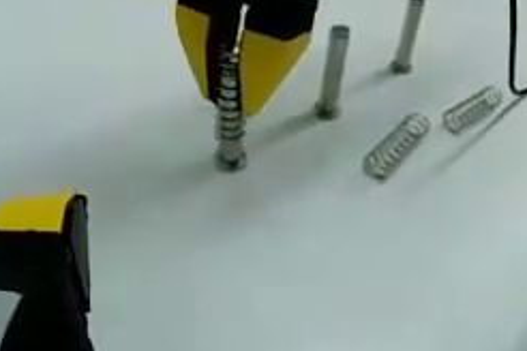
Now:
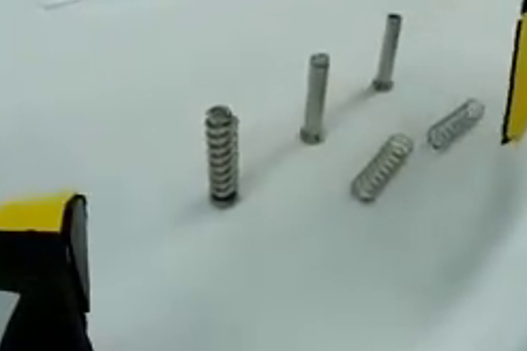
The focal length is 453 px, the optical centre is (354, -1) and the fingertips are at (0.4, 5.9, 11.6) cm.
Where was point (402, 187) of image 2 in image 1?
[416, 166]
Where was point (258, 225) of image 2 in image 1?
[267, 197]
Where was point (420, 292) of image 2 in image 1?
[428, 274]
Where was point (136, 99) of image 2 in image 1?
[149, 67]
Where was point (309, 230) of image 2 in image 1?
[319, 206]
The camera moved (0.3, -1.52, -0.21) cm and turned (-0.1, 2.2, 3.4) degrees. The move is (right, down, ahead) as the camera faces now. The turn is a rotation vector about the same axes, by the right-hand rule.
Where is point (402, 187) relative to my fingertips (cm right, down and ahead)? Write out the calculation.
Match in image 1: (416, 166)
Lens distortion: too large to triangulate
Estimated depth ≈ 24.1 cm
Right of the camera ≈ 2.7 cm
Down from the camera ≈ 10.7 cm
Offset = (right, down, depth) − fingertips = (2.7, 10.7, 24.1) − (0.4, 5.9, 11.6) = (2.3, 4.8, 12.5) cm
Would the fingertips close on that exact spot? no
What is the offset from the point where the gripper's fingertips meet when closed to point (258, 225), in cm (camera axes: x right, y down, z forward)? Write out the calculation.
Match in image 1: (267, 197)
Lens distortion: too large to triangulate
Estimated depth ≈ 20.3 cm
Right of the camera ≈ -4.8 cm
Down from the camera ≈ 11.3 cm
Offset = (right, down, depth) − fingertips = (-4.8, 11.3, 20.3) − (0.4, 5.9, 11.6) = (-5.2, 5.4, 8.7) cm
Would the fingertips close on that exact spot? no
